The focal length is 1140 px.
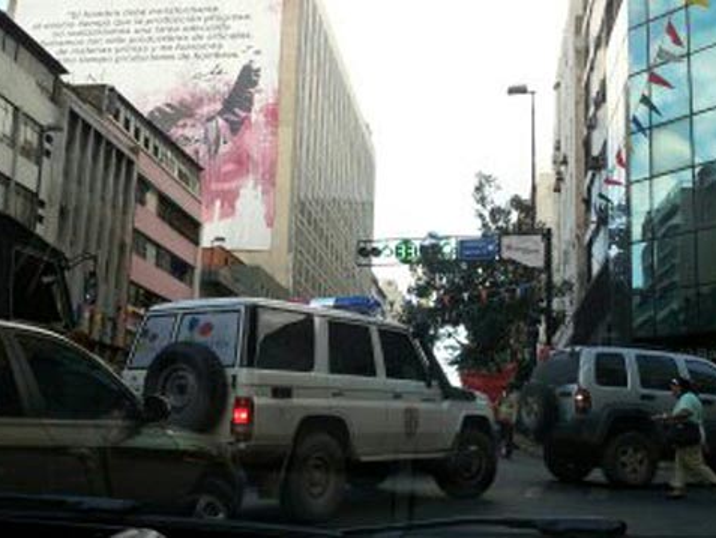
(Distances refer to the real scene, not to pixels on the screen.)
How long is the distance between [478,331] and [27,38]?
23.3m

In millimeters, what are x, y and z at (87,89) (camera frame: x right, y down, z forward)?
(-14059, -9333, 59310)

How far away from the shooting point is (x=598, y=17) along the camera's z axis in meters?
50.2

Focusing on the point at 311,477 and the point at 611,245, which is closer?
the point at 311,477

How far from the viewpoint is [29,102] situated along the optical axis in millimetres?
48155

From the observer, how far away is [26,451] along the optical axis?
18.3 feet

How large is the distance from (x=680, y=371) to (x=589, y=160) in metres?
35.6

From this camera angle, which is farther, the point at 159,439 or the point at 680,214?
the point at 680,214

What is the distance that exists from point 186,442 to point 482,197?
122ft

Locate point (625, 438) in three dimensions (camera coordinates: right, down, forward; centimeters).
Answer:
(332, 210, 1421)

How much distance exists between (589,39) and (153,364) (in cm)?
4868

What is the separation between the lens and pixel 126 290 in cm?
5764

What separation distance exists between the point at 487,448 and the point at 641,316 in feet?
76.1

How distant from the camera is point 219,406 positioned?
31.0ft

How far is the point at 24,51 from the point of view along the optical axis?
4893cm

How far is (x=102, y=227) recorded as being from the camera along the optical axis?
54733 millimetres

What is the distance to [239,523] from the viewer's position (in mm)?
2833

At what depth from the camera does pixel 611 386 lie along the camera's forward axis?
14.7 meters

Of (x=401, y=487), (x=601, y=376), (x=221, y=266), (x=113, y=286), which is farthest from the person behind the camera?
(x=221, y=266)

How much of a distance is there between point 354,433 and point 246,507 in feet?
4.39

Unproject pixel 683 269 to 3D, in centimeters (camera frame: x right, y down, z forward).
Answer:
(932, 2, 3277)

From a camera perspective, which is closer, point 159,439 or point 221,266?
point 159,439

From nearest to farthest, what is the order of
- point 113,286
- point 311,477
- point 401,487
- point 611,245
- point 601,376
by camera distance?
point 311,477 < point 401,487 < point 601,376 < point 611,245 < point 113,286
